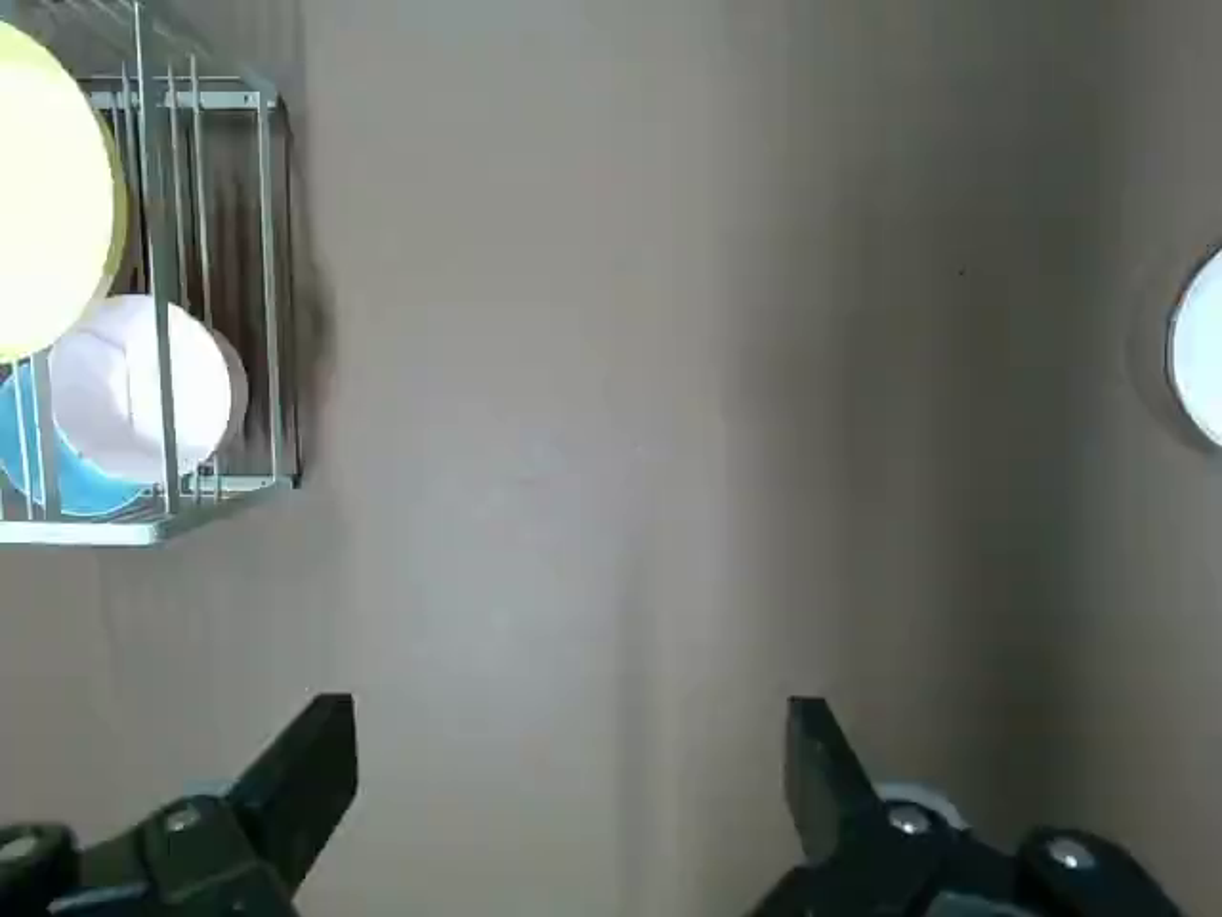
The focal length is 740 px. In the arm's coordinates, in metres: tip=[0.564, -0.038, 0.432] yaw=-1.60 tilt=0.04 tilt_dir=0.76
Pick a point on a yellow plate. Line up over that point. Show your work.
Yellow plate: pixel (62, 172)
Going straight down, the gripper lands at: (628, 478)
Offset right in the image ≈ -0.302 m
Offset up in the image ≈ 0.188 m
Image right, in the arm's axes = (cos(yaw), sin(yaw)) = (cos(-1.60), sin(-1.60)) = (-0.029, -1.000)
Image up, in the arm's axes = (-sin(yaw), cos(yaw)) = (1.000, -0.029)
Move = offset right · image right + offset up · image up = -0.302 · (-0.029, -1.000) + 0.188 · (1.000, -0.029) = (0.197, 0.297) m
Goal = tip + move = (0.564, -0.038) + (0.197, 0.297) = (0.761, 0.259) m
Length of the move = √(0.197² + 0.297²) = 0.356 m
Lined up to begin with (within 0.02 m)? 0.356 ≥ 0.02, so no
